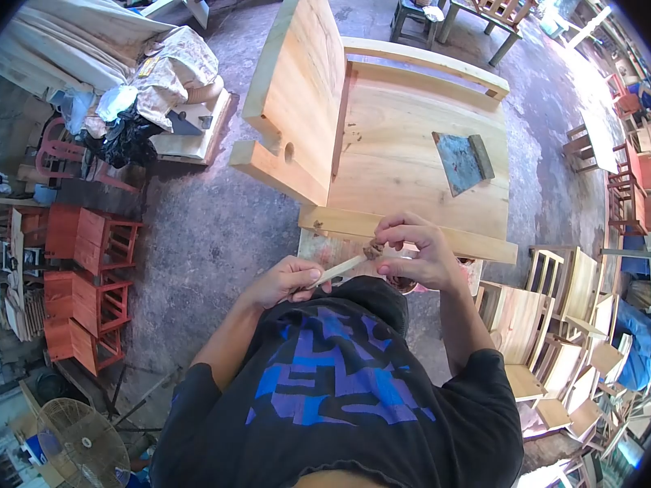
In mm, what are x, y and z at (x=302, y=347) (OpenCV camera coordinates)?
(-34, 156, 354)

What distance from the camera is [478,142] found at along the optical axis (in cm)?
43.7

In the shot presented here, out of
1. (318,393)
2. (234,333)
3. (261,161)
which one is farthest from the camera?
(234,333)

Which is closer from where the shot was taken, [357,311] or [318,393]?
[318,393]

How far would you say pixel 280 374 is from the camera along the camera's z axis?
0.942ft

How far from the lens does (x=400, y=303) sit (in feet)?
1.650

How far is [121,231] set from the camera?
1769 millimetres

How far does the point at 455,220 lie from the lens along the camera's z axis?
0.456 meters

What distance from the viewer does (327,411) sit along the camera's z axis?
0.225 m

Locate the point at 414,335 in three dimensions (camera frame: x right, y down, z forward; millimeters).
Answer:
(586, 590, 1486)

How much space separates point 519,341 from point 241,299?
4.803 feet

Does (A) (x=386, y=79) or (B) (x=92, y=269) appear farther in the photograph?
(B) (x=92, y=269)

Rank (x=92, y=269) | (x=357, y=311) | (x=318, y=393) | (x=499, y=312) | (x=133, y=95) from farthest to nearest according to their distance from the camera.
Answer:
1. (x=92, y=269)
2. (x=499, y=312)
3. (x=133, y=95)
4. (x=357, y=311)
5. (x=318, y=393)

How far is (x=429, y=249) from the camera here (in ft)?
0.971

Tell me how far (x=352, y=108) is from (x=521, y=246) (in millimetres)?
1787

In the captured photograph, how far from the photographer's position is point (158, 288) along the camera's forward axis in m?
1.669

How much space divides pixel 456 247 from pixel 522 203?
1.732 meters

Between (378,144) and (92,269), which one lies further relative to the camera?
(92,269)

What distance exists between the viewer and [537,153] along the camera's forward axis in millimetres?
1479

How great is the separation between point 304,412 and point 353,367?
93 mm

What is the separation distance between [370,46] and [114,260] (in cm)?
249.7

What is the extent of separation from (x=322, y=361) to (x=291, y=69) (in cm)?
37.6

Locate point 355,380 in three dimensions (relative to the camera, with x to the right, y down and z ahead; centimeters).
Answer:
(3.9, 16.7, 27.4)
